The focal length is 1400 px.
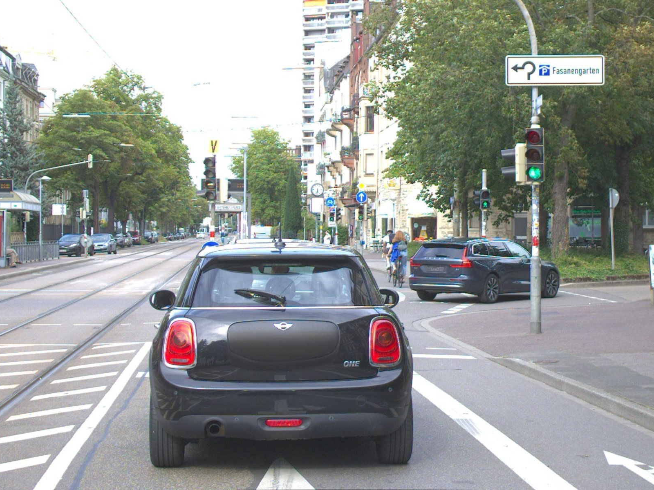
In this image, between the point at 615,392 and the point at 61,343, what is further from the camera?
the point at 61,343

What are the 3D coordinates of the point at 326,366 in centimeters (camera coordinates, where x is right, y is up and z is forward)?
(0, -73, 848)

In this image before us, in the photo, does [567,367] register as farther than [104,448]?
Yes

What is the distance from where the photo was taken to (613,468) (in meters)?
9.21

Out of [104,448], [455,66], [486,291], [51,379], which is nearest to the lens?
[104,448]

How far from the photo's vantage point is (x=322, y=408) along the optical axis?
8280 mm

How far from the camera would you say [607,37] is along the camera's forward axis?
42091 mm

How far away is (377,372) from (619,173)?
4112 centimetres

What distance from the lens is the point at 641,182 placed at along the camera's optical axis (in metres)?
49.1

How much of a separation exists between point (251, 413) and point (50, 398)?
5.32 m

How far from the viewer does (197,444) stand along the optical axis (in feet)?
27.5

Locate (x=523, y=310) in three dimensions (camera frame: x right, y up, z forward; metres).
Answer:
(4.07, -1.35, 29.02)

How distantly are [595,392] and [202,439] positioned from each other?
5.86 m

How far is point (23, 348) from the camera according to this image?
1870 centimetres

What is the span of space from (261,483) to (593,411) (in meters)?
4.67

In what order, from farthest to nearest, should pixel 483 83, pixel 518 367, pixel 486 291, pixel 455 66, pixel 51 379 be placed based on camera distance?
pixel 483 83 > pixel 455 66 > pixel 486 291 > pixel 518 367 > pixel 51 379

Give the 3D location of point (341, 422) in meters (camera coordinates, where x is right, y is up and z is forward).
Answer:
(0.09, -1.05, 8.30)

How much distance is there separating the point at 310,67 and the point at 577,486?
4814 centimetres

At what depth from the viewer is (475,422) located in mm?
11464

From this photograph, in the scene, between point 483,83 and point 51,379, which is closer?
point 51,379

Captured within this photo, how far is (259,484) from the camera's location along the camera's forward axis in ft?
28.4

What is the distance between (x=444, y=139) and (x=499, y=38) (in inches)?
468

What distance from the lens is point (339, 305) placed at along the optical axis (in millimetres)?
8861
